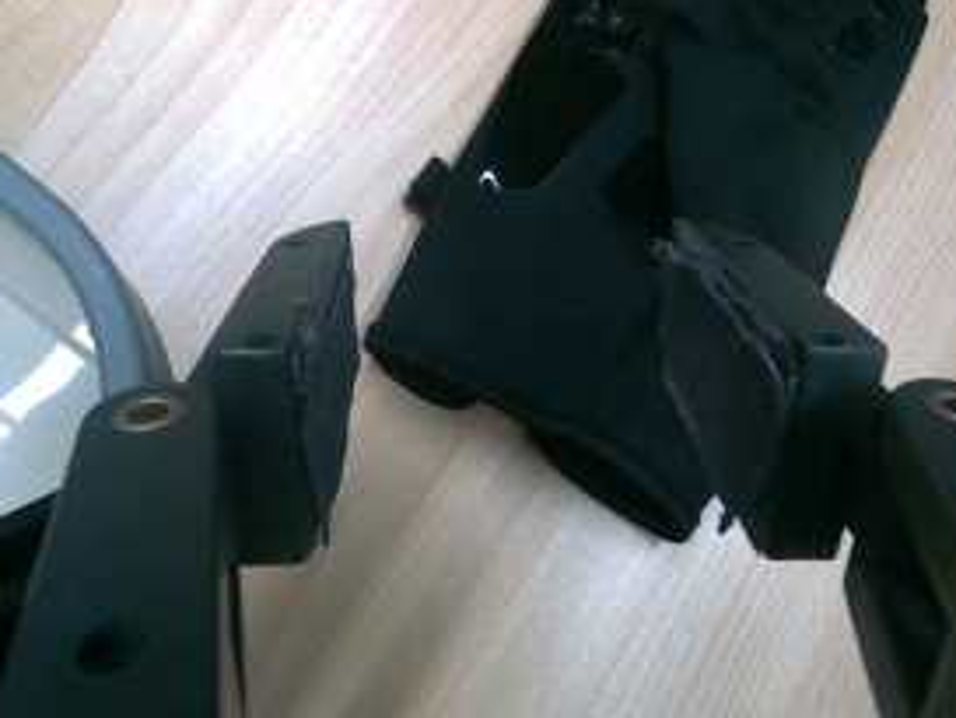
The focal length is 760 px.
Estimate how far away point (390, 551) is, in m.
0.162
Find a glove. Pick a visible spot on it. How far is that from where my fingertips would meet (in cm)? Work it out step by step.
Where the fingertips would meet: at (496, 265), depth ≈ 10.8 cm
Glove: at (695, 96), depth ≈ 19.1 cm
Forward = object depth - fingertip depth = 19.1 - 10.8 = 8.3 cm
Right of the fingertips ≈ 5.4 cm
Down from the fingertips ≈ -4.6 cm
Straight-line distance = sqrt(forward^2 + right^2 + down^2) = sqrt(8.3^2 + 5.4^2 + (-4.6)^2) = 10.9 cm
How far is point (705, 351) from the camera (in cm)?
9.7
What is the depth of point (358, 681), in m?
0.153
